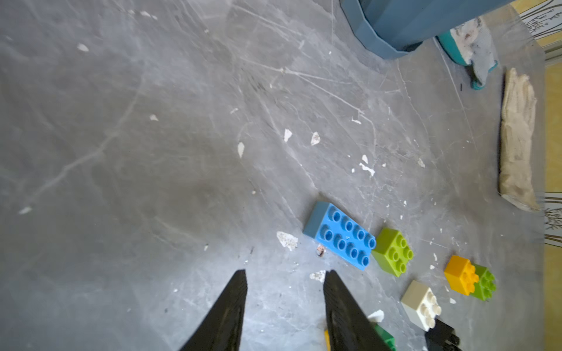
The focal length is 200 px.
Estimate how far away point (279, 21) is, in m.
0.173
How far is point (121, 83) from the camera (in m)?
0.121
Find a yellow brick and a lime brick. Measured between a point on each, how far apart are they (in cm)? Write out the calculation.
Yellow brick: at (461, 277), depth ≈ 25.4 cm
Lime brick: at (484, 288), depth ≈ 27.5 cm
Offset across the image ≈ 5.8 cm
Depth offset = 27.5 − 25.4 = 2.1 cm
Distance = √(offset across the image² + depth offset²) = √(5.8² + 2.1²) = 6.2 cm
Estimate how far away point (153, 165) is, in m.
0.127
